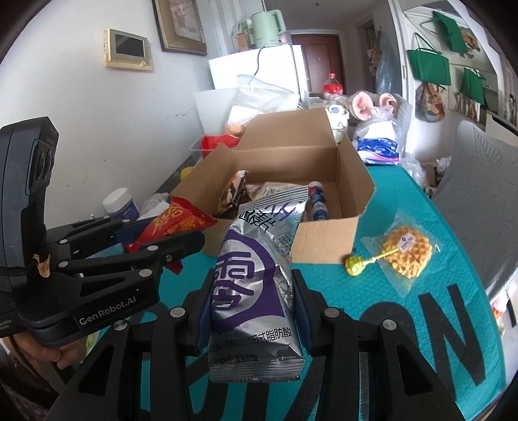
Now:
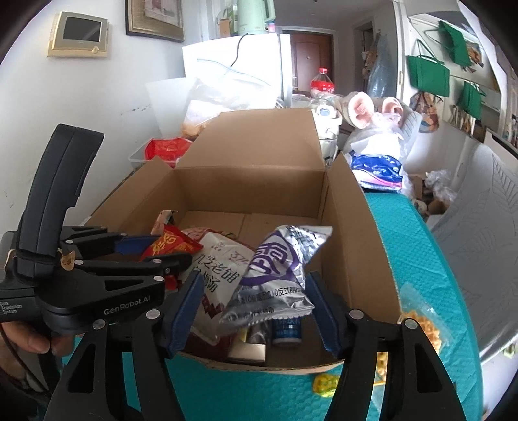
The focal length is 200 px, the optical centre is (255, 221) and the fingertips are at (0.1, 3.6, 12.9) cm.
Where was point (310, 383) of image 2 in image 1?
[343, 268]
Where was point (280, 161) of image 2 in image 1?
[307, 143]
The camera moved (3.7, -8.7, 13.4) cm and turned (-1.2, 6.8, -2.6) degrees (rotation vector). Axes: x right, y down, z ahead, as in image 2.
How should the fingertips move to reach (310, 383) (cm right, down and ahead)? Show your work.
In image 1: (343, 268)
Lens distortion: too large to triangulate
Estimated depth: about 13.8 cm
Right of the camera: about 5.3 cm
Down from the camera: about 15.5 cm
From the fingertips = (right, down, depth) - fingertips = (5.3, 15.5, 13.8) - (0.1, 3.6, 12.9) = (5.2, 11.9, 0.9) cm
Between the fingers? no
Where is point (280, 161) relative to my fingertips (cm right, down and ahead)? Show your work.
In image 1: (307, 143)
Lens distortion: too large to triangulate
Estimated depth: about 27.3 cm
Right of the camera: about 3.6 cm
Down from the camera: about -8.5 cm
From the fingertips = (right, down, depth) - fingertips = (3.6, -8.5, 27.3) - (0.1, 3.6, 12.9) = (3.5, -12.1, 14.4) cm
Between the fingers? no
